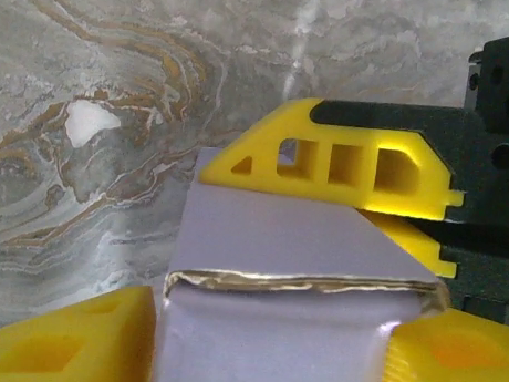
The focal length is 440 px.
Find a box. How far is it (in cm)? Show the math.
Pixel: (288, 291)
Endpoints: (164, 294), (390, 333)
Apparent size = √((390 − 164)² + (333 − 294)²) = 229 px
Physical size ≈ 3.4 cm
Distance from the camera = focal length × physical size / apparent size = 440 × 3.4 / 229 = 6.5 cm
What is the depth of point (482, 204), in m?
0.098
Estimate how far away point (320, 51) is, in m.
0.212
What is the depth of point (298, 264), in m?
0.066
